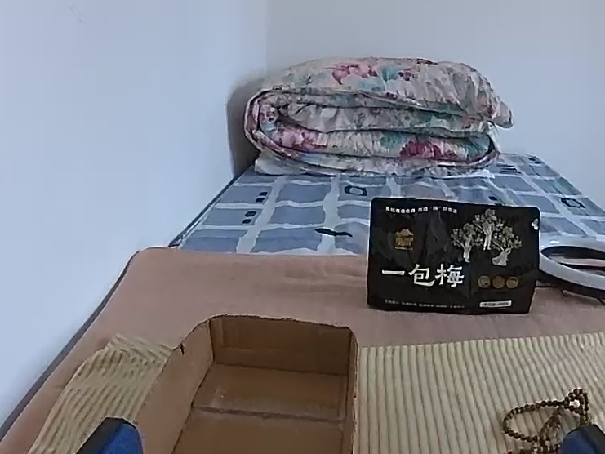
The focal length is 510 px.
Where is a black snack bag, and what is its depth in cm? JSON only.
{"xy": [437, 255], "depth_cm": 66.5}
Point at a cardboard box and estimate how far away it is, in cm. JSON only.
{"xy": [246, 417], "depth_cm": 47.2}
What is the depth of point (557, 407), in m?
0.49
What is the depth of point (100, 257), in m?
0.68
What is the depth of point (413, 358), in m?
0.58
